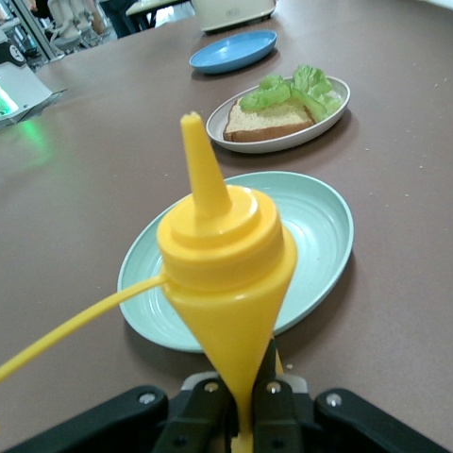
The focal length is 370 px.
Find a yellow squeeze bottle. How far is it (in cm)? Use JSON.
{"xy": [228, 249], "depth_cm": 9.4}
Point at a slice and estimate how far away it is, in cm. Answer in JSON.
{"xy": [285, 118], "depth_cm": 46.1}
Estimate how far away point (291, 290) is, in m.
0.273
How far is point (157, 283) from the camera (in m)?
0.107
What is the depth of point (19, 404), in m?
0.263
